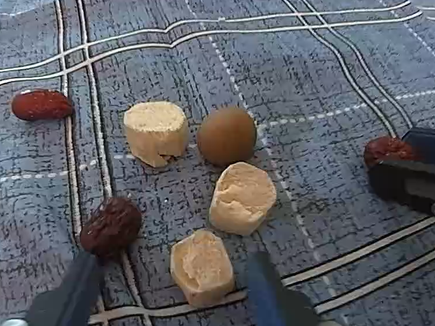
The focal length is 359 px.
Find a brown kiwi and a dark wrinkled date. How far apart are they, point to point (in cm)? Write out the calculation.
Brown kiwi: pixel (225, 135), depth ≈ 14.1 cm
Dark wrinkled date: pixel (110, 227), depth ≈ 12.6 cm
Difference in the image plane ≈ 5.5 cm
Depth difference = 14.1 - 12.6 = 1.5 cm
Straight-line distance = sqrt(difference in the image plane^2 + depth difference^2) = sqrt(5.5^2 + 1.5^2) = 5.7 cm
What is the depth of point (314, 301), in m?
0.116
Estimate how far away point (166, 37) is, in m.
0.198
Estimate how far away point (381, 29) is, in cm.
20.1
